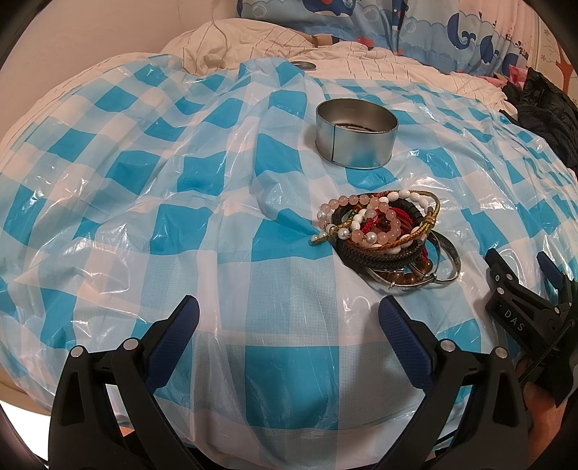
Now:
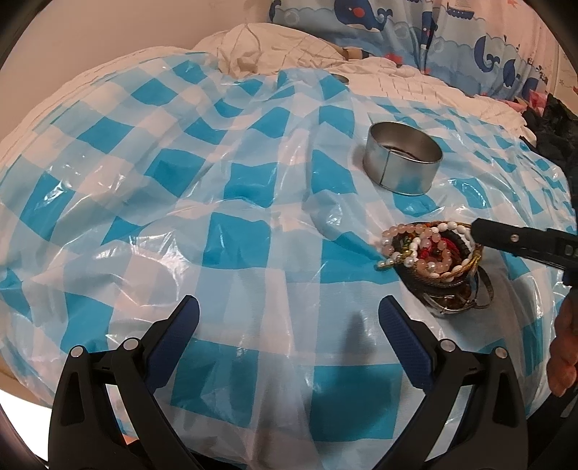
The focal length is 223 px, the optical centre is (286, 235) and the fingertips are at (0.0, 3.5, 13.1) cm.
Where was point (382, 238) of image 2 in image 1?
[320, 212]
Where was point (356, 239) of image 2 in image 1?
[293, 215]
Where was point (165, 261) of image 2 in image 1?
[118, 252]
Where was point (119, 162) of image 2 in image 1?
[82, 168]
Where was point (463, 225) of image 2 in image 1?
[417, 192]
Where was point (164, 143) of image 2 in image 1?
[124, 146]
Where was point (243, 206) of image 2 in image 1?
[190, 196]
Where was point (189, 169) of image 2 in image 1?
[146, 167]
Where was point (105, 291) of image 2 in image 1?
[70, 283]
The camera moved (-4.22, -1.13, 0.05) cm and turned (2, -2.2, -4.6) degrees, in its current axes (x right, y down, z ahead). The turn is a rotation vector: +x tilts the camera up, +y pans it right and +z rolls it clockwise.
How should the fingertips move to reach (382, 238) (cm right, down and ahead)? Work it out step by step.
Match in image 1: (320, 212)
Lens distortion: too large to triangulate
Depth ≈ 16.0 cm
Right of the camera ≈ 7.3 cm
Down from the camera ≈ 0.3 cm
Offset = (right, down, depth) - fingertips = (7.3, 0.3, 16.0) - (0.0, 3.5, 13.1) = (7.3, -3.2, 2.9) cm
If I closed now, would that point be between the fingertips? no
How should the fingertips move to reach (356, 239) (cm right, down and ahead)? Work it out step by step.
Match in image 1: (293, 215)
Lens distortion: small
With the camera's turn undone = (293, 215) rotated by (-2, 2.2, 4.6) degrees = (303, 224)
Disparity in x = 303 - 356 = -53 px
Pixels from centre = 303 - 286 = 17 px
Depth = (focal length · move right - pixels from centre · move ahead) / disparity = (223 · (-4.22) - 17 · 0.05) / (-53) = (-941.06 - 0.85) / (-53) = -941.91 / (-53) = 17.8 cm
Right of the camera ≈ 5.8 cm
Down from the camera ≈ 0.3 cm
Offset = (right, down, depth) - fingertips = (5.8, 0.3, 17.8) - (0.0, 3.5, 13.1) = (5.8, -3.2, 4.7) cm
If I closed now, would that point be between the fingertips? no
